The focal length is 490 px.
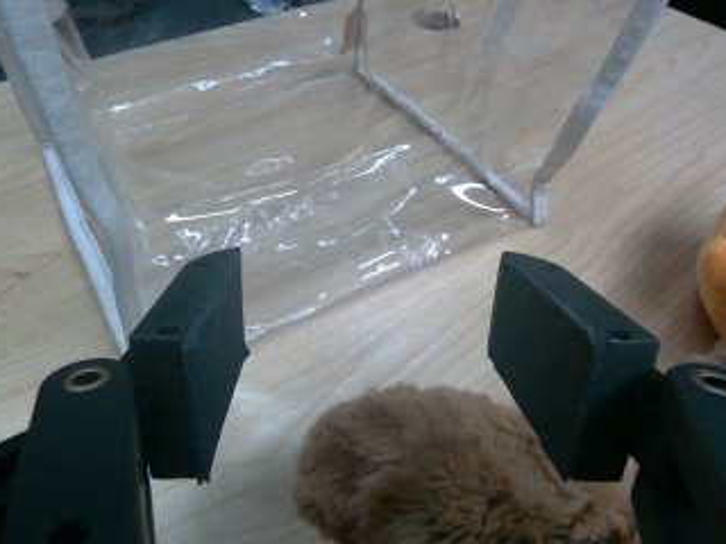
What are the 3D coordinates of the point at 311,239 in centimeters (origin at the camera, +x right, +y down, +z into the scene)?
(-3.0, -1.9, 28.5)

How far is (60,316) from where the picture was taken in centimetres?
23.4

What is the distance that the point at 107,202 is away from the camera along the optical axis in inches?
5.57

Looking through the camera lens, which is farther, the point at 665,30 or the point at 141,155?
the point at 665,30

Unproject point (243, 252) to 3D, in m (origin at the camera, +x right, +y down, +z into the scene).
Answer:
(-0.067, -0.011, 0.273)

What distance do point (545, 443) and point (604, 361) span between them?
2.2cm

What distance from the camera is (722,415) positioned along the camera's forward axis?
0.064 m

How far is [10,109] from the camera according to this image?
0.334 metres

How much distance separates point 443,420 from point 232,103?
12.67 inches

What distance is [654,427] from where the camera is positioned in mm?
74

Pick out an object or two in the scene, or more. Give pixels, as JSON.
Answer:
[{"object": "clear plastic bag", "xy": [298, 171]}]

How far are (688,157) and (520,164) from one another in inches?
5.15

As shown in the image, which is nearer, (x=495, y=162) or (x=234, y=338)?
(x=234, y=338)

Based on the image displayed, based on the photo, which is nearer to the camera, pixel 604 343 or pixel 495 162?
pixel 604 343

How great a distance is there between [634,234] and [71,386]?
328 millimetres

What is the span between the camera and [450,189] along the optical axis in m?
0.326

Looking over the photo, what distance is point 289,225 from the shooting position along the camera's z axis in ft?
0.951

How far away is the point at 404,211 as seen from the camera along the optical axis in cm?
30.8
